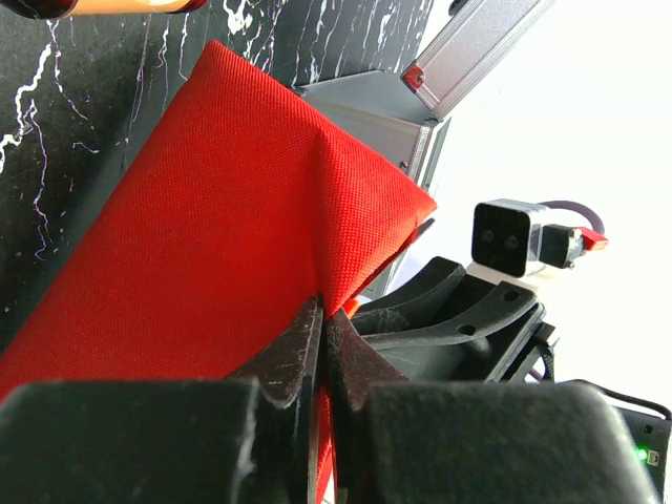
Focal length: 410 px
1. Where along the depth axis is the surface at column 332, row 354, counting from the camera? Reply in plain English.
Its depth is about 9.4 centimeters.
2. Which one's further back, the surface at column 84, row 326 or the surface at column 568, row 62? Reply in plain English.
Probably the surface at column 568, row 62.
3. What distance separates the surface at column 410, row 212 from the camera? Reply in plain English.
15.3 centimeters.
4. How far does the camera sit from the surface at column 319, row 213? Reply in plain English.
Around 14.5 centimeters.
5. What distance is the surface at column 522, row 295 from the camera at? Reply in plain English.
It's 20.9 centimeters away.
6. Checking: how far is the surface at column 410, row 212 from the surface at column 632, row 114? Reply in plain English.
Somewhere around 72.1 centimeters.
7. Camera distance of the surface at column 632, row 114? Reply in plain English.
It's roughly 66.1 centimeters from the lens.
